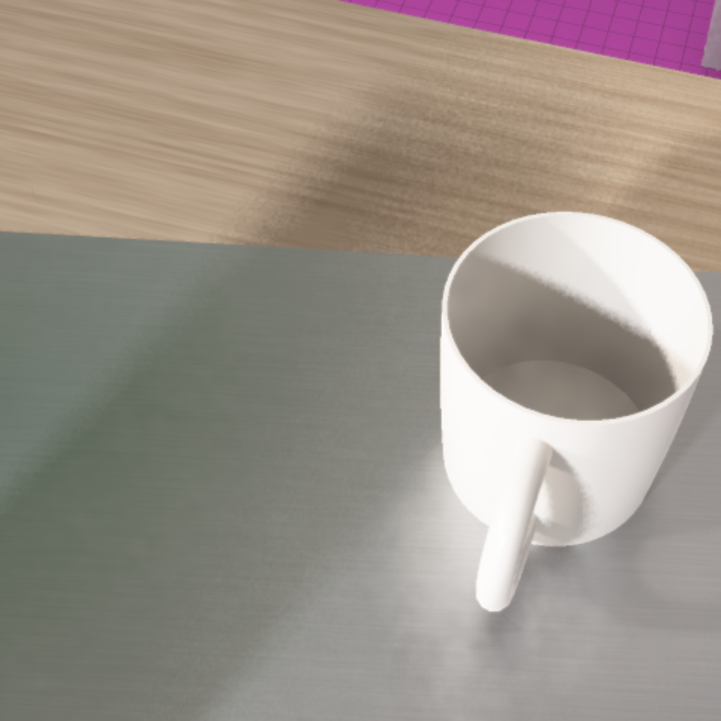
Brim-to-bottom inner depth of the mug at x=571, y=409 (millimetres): 73
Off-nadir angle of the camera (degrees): 36
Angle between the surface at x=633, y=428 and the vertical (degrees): 0
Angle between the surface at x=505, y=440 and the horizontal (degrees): 89
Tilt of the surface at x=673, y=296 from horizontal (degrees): 89
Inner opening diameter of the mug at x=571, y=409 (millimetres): 75
